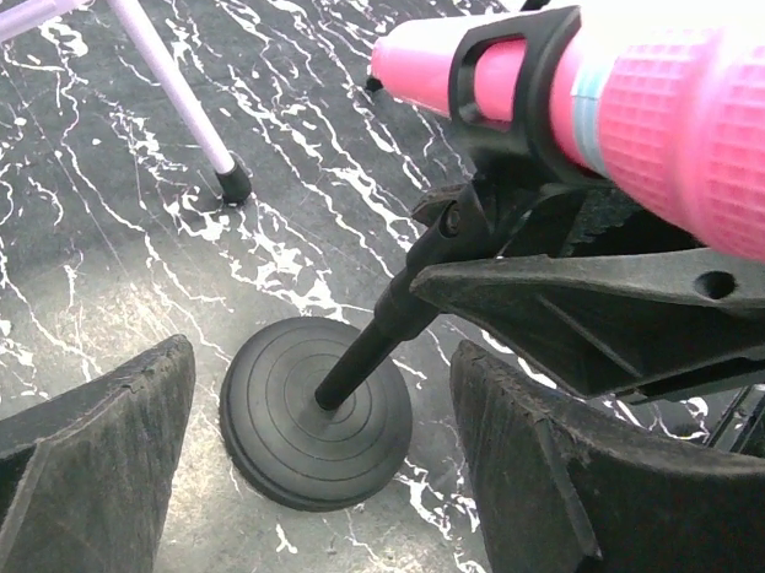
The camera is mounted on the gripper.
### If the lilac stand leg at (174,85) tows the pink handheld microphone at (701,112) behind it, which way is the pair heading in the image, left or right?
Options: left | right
left

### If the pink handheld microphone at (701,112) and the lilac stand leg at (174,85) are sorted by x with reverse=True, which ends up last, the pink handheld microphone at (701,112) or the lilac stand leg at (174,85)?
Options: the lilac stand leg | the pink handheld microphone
the lilac stand leg

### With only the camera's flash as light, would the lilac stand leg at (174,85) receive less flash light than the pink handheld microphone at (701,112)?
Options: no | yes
yes

